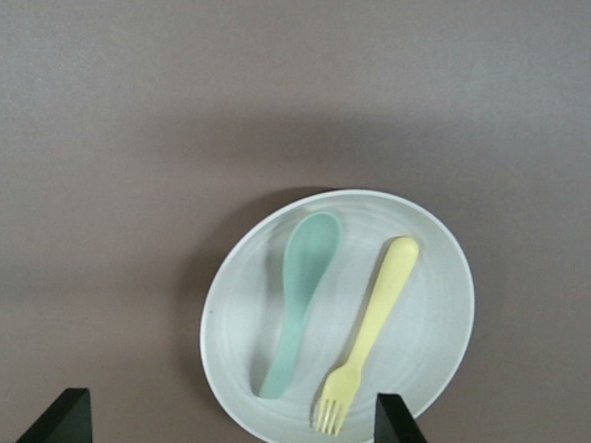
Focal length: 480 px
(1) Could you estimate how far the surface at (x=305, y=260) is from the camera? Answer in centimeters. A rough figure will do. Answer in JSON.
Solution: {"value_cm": 33}
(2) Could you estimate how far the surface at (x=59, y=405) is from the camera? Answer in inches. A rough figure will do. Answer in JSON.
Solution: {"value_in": 5}
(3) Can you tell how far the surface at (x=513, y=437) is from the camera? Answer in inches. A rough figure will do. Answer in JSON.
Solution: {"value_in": 17}
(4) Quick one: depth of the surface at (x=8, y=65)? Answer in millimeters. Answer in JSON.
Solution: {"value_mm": 271}
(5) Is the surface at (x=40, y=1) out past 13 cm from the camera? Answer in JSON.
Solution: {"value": true}
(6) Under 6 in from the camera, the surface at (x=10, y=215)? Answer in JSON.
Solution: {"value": false}
